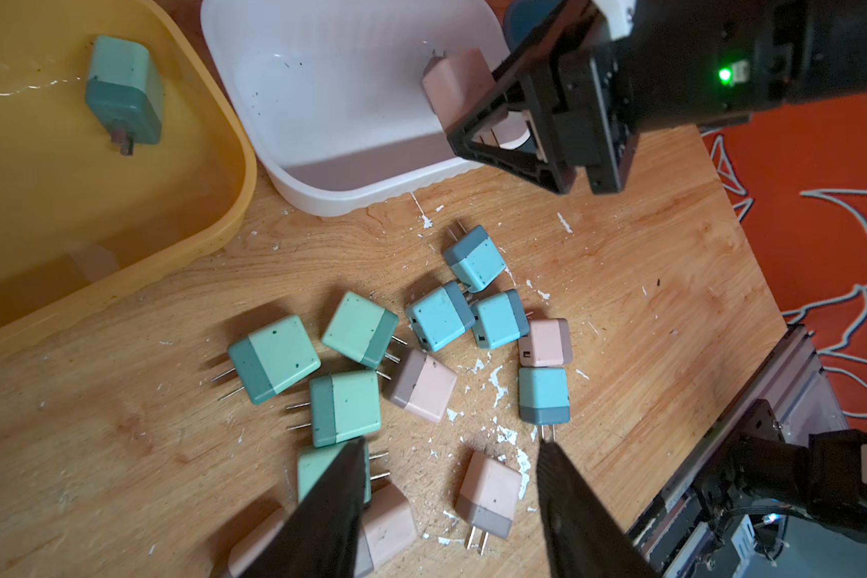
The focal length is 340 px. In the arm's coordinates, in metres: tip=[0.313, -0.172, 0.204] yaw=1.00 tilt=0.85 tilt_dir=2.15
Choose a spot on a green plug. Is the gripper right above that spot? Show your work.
Green plug: at (125, 87)
Where the gripper would land: (349, 406)
Error right in the image ≈ -0.151 m
Error up in the image ≈ 0.175 m
Image right, in the arm's axes = (cos(yaw), sin(yaw)) = (cos(1.00), sin(1.00)) = (0.540, 0.841)
Image up, in the arm's axes = (-sin(yaw), cos(yaw)) = (-0.841, 0.540)
Move = error right · image right + error up · image up = -0.151 · (0.540, 0.841) + 0.175 · (-0.841, 0.540) = (-0.229, -0.032) m
Goal = tip + move = (0.313, -0.172) + (-0.229, -0.032) = (0.084, -0.204) m
Length of the move = √((-0.229)² + (-0.032)²) = 0.231 m
Lined up (within 0.02 m)? 0.231 ≥ 0.02, so no
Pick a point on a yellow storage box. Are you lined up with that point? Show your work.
Yellow storage box: at (209, 193)
Where the gripper would land: (349, 406)
Error right in the image ≈ -0.108 m
Error up in the image ≈ 0.139 m
Image right, in the arm's axes = (cos(yaw), sin(yaw)) = (cos(1.00), sin(1.00)) = (0.540, 0.841)
Image up, in the arm's axes = (-sin(yaw), cos(yaw)) = (-0.841, 0.540)
Move = error right · image right + error up · image up = -0.108 · (0.540, 0.841) + 0.139 · (-0.841, 0.540) = (-0.175, -0.016) m
Goal = tip + move = (0.313, -0.172) + (-0.175, -0.016) = (0.138, -0.188) m
Length of the move = √((-0.175)² + (-0.016)²) = 0.176 m
Lined up (within 0.02 m)? 0.176 ≥ 0.02, so no
